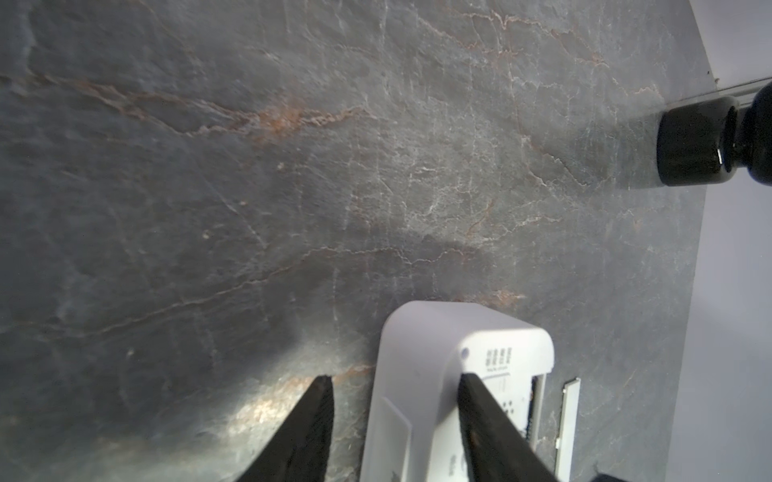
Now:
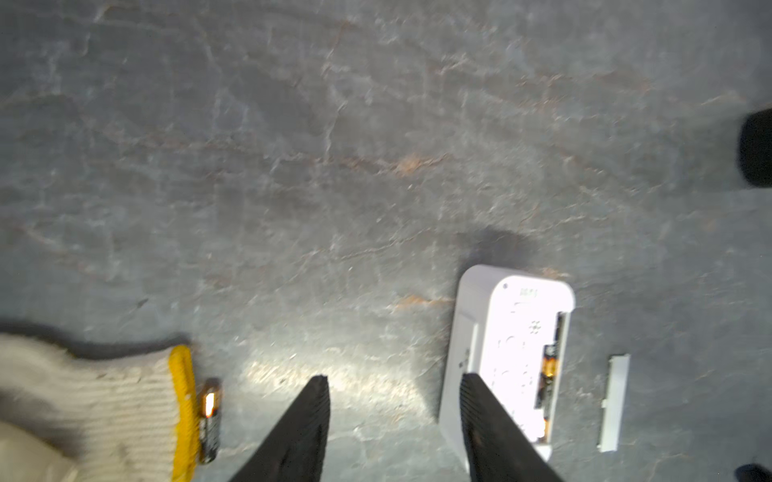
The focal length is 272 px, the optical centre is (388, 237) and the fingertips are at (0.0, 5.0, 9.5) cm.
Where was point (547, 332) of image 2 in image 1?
[520, 414]
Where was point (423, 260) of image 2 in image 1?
[314, 307]
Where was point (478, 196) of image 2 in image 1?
[410, 188]
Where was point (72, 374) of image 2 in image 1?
out of view
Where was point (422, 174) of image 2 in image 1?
[307, 142]
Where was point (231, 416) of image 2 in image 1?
out of view
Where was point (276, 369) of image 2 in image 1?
out of view
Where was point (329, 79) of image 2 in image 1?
out of view
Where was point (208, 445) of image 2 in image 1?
out of view
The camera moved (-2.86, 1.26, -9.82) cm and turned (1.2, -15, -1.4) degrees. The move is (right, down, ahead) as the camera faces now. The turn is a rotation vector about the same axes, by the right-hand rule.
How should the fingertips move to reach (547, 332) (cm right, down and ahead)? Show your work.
Same point in image 1: (520, 414)
Lens distortion: small
Corrected for the turn = (520, 414) rotated by (-1.2, 15, 1.4) degrees = (621, 462)
Shift in y = 462 − 332 = 130 px
Pixels from centre = 462 − 237 = 225 px
Depth = (focal length × move down − pixels from centre × move ahead) / shift = (272 × 1.26 − 225 × (-9.82)) / 130 = (342.72 − (-2209.5)) / 130 = 2552.22 / 130 = 19.6 cm
Right of the camera ≈ 11.4 cm
Down from the camera ≈ 6.4 cm
Offset = (right, down, depth) − fingertips = (11.4, 6.4, 19.6) − (0.0, 5.0, 9.5) = (11.4, 1.4, 10.1) cm
Between the fingers? no
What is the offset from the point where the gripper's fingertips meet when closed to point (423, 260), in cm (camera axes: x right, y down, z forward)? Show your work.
Same point in image 1: (314, 307)
Lens distortion: small
Corrected for the turn = (314, 307) rotated by (-1.2, 15, 1.4) degrees = (385, 310)
Shift in y = 310 − 260 = 50 px
Pixels from centre = 310 − 237 = 73 px
Depth = (focal length × move down − pixels from centre × move ahead) / shift = (272 × 1.26 − 73 × (-9.82)) / 50 = (342.72 − (-716.86)) / 50 = 1059.58 / 50 = 21.2 cm
Right of the camera = (x − centre x) × depth / focal length = (423 − 388) × 21.2 / 272 = 2.7 cm
Down from the camera = (y − centre y) × depth / focal length = (260 − 237) × 21.2 / 272 = 1.8 cm
Offset = (right, down, depth) − fingertips = (2.7, 1.8, 21.2) − (0.0, 5.0, 9.5) = (2.7, -3.2, 11.7) cm
Between the fingers? no
